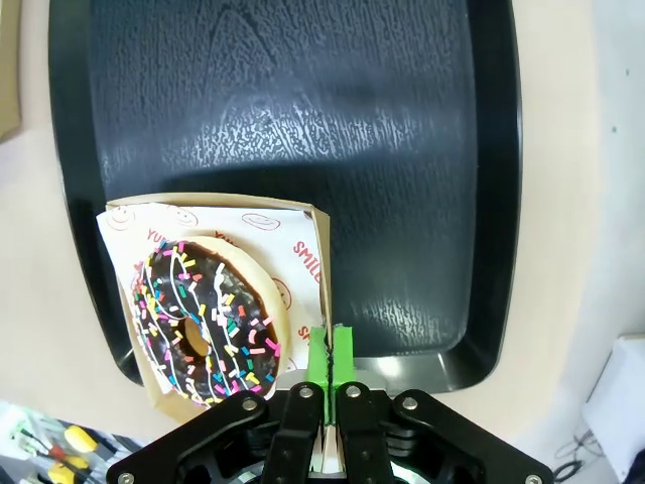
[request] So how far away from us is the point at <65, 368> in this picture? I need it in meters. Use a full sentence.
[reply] The point at <65, 368> sits 0.304 meters from the camera.
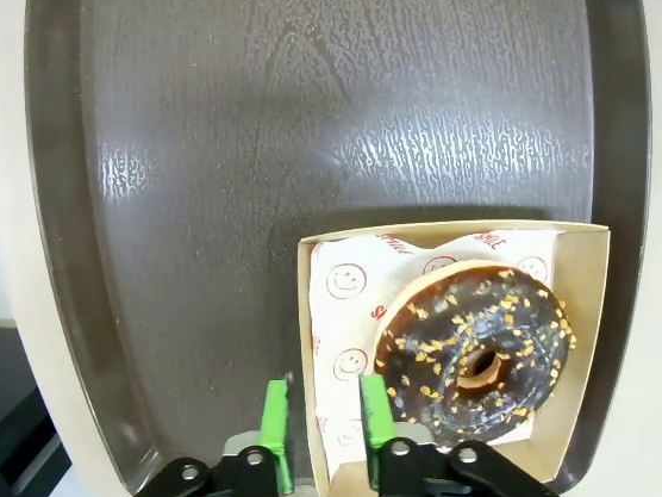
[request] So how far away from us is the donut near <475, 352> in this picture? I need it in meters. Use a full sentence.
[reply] The donut near <475, 352> sits 0.169 meters from the camera.
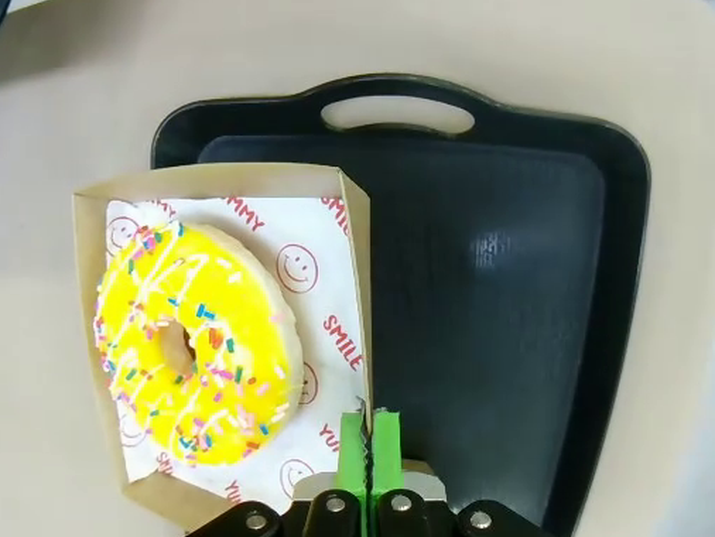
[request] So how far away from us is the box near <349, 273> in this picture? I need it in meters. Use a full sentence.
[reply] The box near <349, 273> sits 0.153 meters from the camera.
